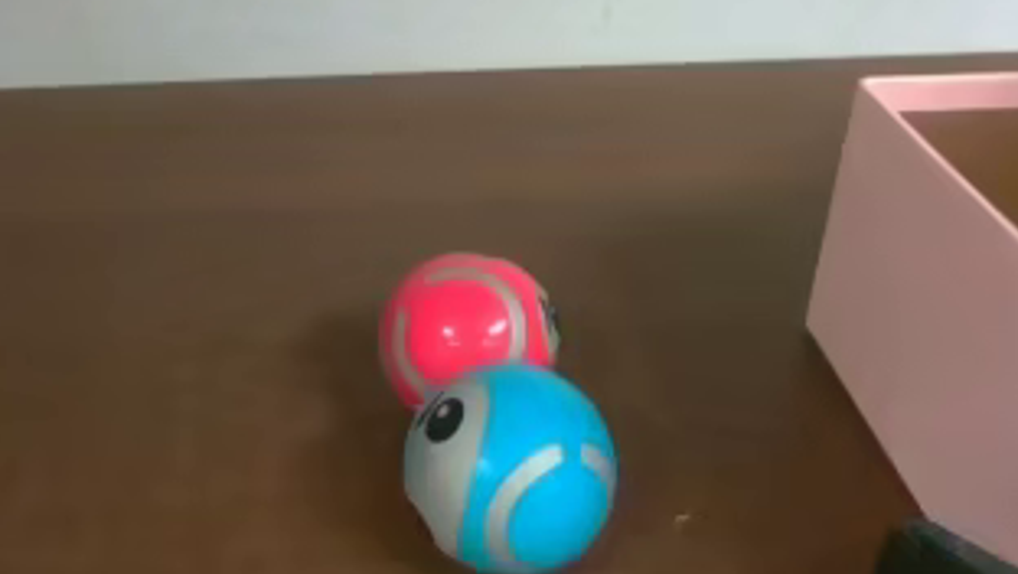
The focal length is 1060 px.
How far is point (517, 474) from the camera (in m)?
0.274
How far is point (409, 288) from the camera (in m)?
0.347
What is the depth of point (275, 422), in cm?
36.6
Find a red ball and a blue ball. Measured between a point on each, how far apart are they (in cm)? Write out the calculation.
Red ball: pixel (471, 311), depth ≈ 33.0 cm
Blue ball: pixel (507, 458), depth ≈ 27.5 cm
Difference across the image ≈ 3.3 cm
Depth difference = 33.0 - 27.5 = 5.5 cm
Distance = √(difference across the image² + depth difference²) = √(3.3² + 5.5²) = 6.4 cm
